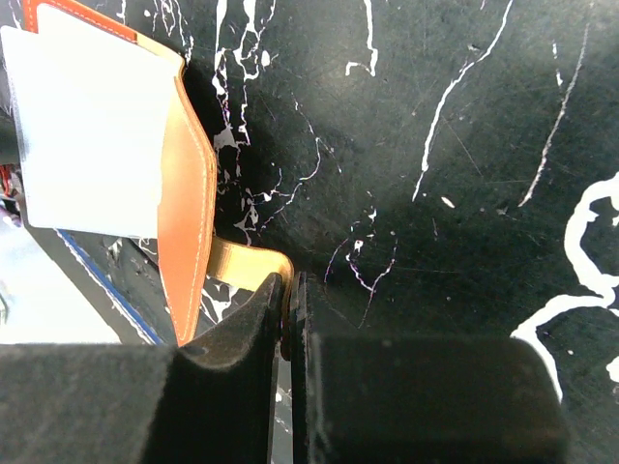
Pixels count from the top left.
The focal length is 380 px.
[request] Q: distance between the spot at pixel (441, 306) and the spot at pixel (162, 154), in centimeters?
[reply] 12.9
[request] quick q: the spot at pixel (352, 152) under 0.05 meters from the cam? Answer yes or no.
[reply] No.
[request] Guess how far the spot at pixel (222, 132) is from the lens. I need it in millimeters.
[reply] 159
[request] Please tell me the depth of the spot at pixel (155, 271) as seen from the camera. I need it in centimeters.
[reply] 24.9
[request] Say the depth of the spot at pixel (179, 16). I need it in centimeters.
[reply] 15.2
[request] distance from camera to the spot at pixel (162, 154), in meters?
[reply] 0.165
